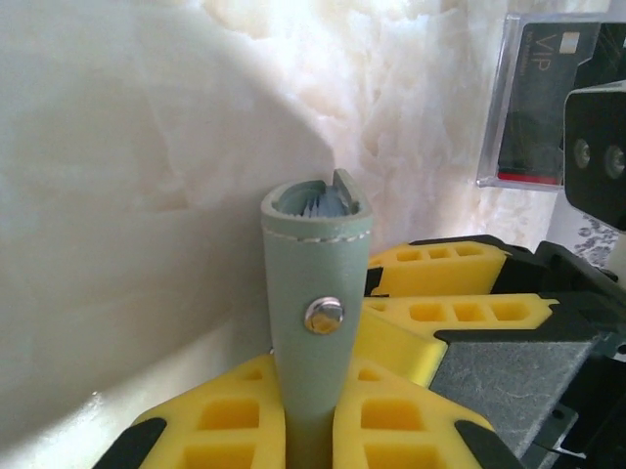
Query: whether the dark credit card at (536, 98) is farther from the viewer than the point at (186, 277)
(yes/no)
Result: yes
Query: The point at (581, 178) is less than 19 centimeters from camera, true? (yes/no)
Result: yes
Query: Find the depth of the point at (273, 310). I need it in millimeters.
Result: approx. 66 millimeters
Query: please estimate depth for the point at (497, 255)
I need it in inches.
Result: approx. 5.8 inches
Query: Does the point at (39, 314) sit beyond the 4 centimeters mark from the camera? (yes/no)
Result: yes
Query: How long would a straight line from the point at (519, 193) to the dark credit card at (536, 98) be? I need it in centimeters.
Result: approx. 14.8 centimeters
